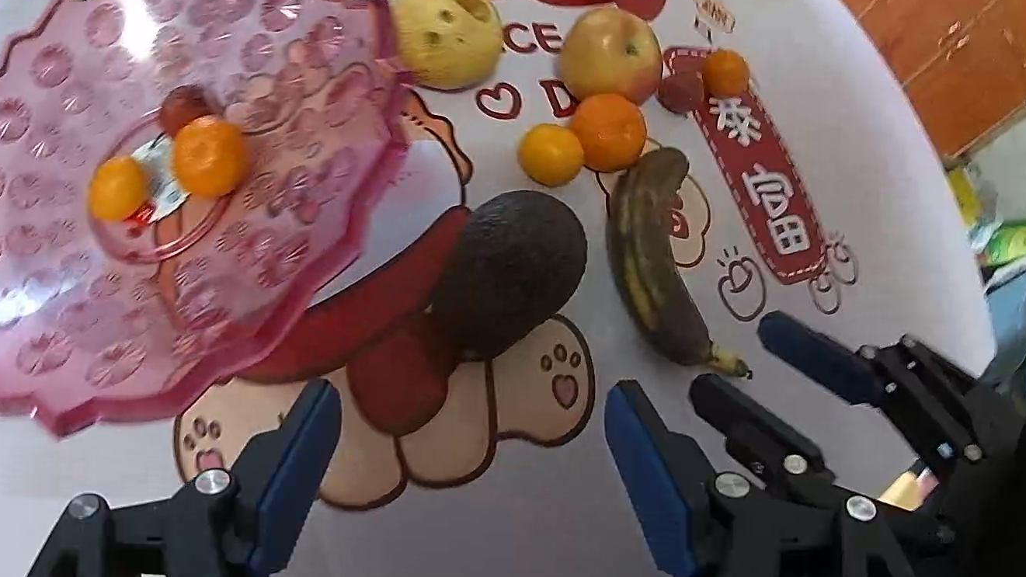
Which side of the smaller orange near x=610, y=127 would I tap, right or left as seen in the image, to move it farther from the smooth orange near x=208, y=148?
left
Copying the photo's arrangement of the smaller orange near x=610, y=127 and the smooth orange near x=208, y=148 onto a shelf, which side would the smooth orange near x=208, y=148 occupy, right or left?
left
